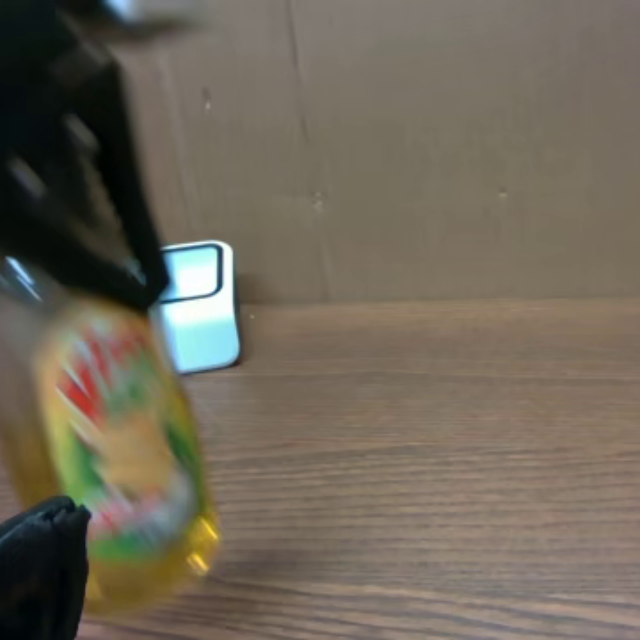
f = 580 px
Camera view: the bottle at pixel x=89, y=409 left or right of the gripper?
The answer is left.

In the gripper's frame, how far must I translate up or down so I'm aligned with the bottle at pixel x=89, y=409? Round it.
It's 0.03 meters down in the gripper's frame.

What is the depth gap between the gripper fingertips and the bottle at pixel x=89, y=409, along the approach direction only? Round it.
Still 0.08 meters.

